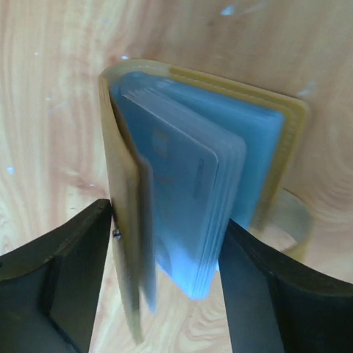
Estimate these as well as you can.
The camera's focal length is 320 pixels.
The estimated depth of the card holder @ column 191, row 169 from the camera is 4.4 inches.
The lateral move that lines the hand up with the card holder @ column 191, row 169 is 0.4 inches to the right.
